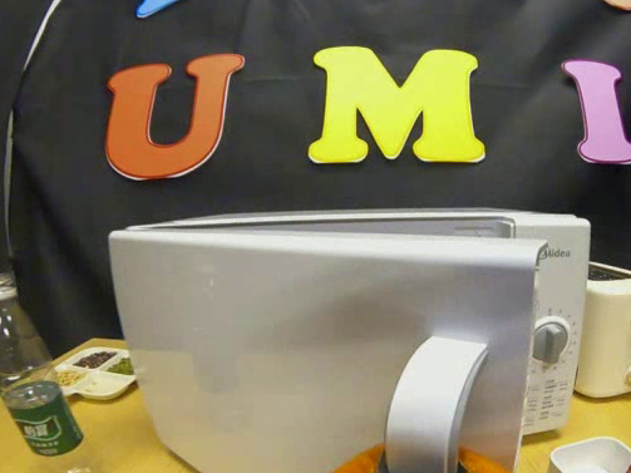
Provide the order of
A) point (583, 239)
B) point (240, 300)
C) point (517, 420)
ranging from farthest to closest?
point (583, 239) → point (240, 300) → point (517, 420)

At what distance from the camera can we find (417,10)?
72.1cm

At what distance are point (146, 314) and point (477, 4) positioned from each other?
905mm

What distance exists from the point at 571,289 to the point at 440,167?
0.484 m

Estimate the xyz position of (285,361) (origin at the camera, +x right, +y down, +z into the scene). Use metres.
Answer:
(-0.015, 0.060, 0.164)

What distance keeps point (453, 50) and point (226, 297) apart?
76.8 centimetres

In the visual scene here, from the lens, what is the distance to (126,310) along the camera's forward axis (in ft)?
0.935

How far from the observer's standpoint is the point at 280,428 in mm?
174

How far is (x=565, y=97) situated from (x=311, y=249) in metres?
0.798

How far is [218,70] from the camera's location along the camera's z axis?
750 mm

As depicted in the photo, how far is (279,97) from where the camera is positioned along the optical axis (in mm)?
745

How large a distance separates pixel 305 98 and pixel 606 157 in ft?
2.063

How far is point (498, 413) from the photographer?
11.0cm

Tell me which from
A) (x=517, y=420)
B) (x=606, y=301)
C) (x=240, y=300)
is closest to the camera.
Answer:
(x=517, y=420)

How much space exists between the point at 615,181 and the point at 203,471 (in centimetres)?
88.2

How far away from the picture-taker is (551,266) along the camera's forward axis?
0.875 ft

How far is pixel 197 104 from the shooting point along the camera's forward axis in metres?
0.753

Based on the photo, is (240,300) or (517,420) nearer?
(517,420)

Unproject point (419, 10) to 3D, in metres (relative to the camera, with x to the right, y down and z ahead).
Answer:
(0.181, -0.560, 0.720)

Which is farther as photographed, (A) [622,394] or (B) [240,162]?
(B) [240,162]

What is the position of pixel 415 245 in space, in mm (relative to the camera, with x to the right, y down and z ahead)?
(32, 3, 126)

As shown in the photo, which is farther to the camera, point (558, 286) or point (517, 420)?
point (558, 286)

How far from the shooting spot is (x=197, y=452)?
258 millimetres
